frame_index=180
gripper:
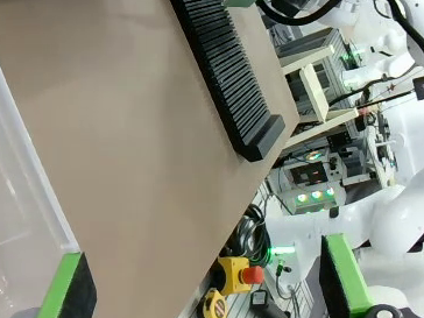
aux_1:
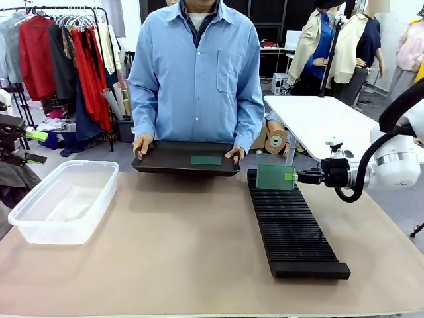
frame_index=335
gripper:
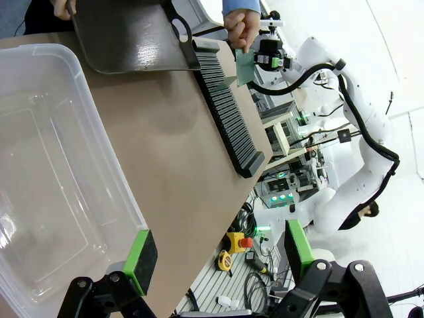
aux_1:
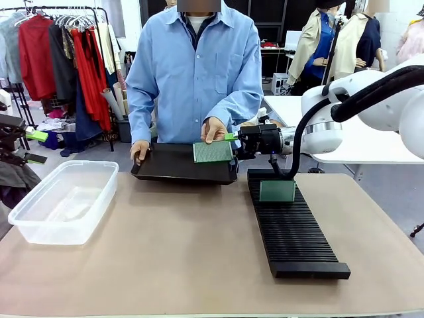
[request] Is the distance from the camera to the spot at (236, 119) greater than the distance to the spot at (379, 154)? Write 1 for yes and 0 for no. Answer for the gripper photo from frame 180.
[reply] 0
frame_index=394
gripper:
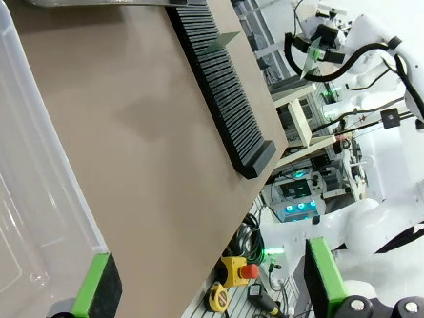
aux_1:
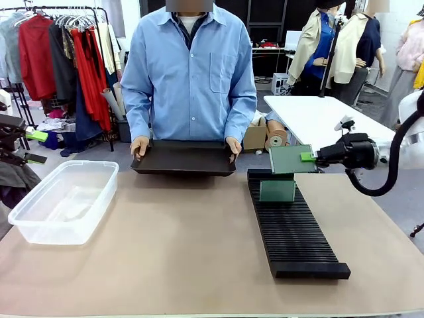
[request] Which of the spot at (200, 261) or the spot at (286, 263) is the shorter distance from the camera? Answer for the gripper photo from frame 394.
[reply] The spot at (200, 261)
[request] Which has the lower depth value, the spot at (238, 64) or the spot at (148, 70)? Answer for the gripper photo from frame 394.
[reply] The spot at (148, 70)
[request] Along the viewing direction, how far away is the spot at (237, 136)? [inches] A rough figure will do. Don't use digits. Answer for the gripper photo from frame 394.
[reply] Thirty-one inches
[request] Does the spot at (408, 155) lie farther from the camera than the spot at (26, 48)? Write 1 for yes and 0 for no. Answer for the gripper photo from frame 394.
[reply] 1
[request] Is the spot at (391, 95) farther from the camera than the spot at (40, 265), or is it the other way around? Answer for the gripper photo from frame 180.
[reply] The spot at (391, 95)
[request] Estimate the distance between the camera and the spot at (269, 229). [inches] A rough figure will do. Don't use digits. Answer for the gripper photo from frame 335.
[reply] Forty inches
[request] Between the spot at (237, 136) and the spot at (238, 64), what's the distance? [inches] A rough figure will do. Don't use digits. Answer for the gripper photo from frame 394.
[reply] Eleven inches
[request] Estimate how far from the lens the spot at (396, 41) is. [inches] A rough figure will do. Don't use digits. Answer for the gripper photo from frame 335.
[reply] Eighty-eight inches
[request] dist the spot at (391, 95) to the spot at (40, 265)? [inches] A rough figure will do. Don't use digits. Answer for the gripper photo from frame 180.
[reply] One hundred seven inches
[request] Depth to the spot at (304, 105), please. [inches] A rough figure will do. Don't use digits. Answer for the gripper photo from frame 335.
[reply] One hundred fourteen inches
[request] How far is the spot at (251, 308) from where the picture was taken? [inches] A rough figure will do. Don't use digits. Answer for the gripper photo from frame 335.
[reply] Thirty-five inches
